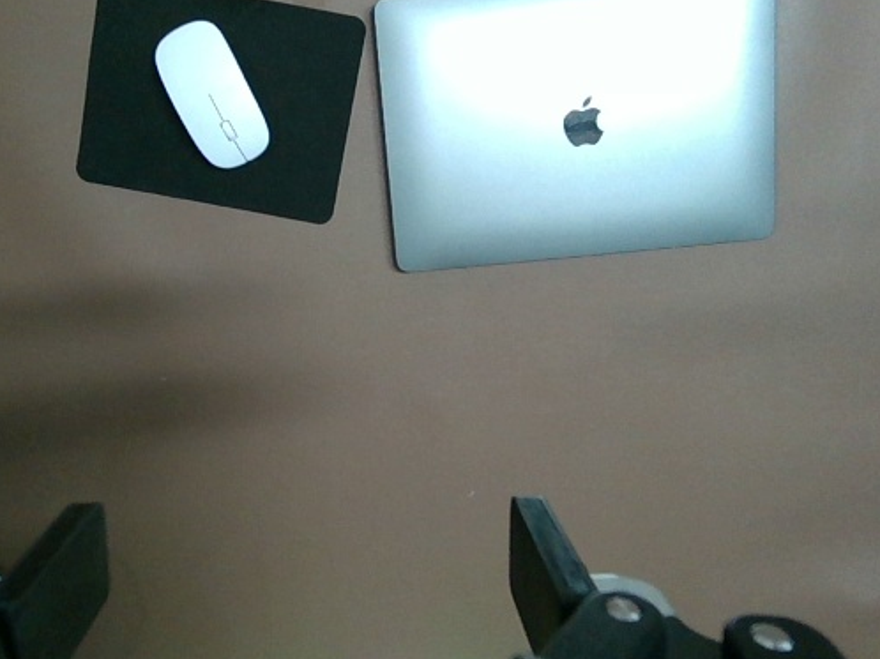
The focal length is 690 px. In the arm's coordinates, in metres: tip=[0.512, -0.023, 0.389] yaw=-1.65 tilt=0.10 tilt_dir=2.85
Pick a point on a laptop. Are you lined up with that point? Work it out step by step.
Laptop: pixel (591, 115)
Where the gripper would land: (352, 245)
Offset right in the picture ≈ 0.187 m
Offset up in the picture ≈ 0.099 m
Picture right, in the arm's axes = (cos(yaw), sin(yaw)) = (cos(-1.65), sin(-1.65)) = (-0.079, -0.997)
Picture up, in the arm's axes = (-sin(yaw), cos(yaw)) = (0.997, -0.079)
Move = offset right * picture right + offset up * picture up = 0.187 * (-0.079, -0.997) + 0.099 * (0.997, -0.079) = (0.084, -0.194) m
New position = tip + move = (0.512, -0.023) + (0.084, -0.194) = (0.596, -0.217) m
Length of the move = sqrt(0.084^2 + (-0.194)^2) = 0.211 m
Lined up (within 0.02 m)? 0.211 >= 0.02, so no
